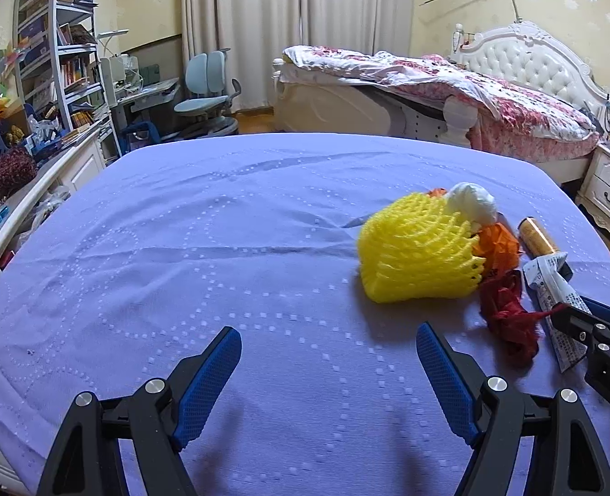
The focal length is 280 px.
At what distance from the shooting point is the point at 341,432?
110mm

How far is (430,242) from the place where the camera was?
0.137m

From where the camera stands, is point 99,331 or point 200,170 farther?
point 200,170

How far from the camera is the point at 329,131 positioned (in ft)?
4.431

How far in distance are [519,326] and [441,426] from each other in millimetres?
72

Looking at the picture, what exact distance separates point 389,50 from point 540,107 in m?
2.335

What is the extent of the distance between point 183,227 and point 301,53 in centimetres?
175.5

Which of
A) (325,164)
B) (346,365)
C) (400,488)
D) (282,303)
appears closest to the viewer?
(400,488)

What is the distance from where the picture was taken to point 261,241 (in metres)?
0.217

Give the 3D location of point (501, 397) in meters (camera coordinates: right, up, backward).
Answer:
(0.057, -0.044, -0.057)

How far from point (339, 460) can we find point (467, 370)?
74 millimetres

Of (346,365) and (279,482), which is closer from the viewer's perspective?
(279,482)

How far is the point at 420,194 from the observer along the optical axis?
0.174 m

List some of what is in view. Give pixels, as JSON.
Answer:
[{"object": "yellow foam net", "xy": [417, 256]}]

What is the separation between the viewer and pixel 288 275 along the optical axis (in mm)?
189

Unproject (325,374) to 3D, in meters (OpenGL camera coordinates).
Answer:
(0.010, -0.066, -0.134)

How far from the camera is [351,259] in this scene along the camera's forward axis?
19.8 centimetres

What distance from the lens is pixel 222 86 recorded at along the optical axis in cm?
200.4
